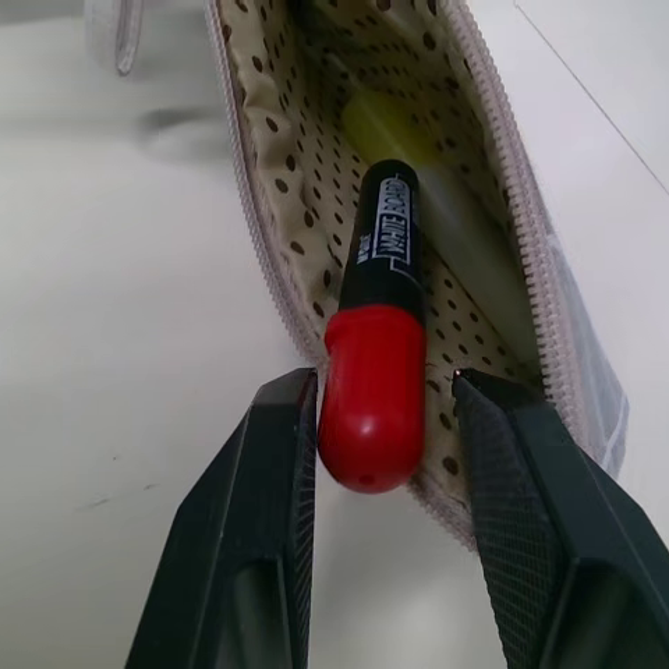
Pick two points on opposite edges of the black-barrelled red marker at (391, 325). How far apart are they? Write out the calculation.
Physical span ≈ 1.9 cm
Endpoints: (328, 324), (426, 327)
Apparent span = √((426 - 328)² + (327 - 324)²) = 98 px
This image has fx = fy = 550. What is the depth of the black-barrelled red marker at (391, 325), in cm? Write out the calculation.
Depth = focal length × physical span / apparent span = 550 × 1.9 / 98 = 10.7 cm
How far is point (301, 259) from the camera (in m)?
0.123
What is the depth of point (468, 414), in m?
0.093
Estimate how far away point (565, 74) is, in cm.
31.3
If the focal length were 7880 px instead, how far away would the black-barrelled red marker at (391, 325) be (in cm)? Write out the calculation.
Depth = focal length × physical span / apparent span = 7880 × 1.9 / 98 = 152.8 cm
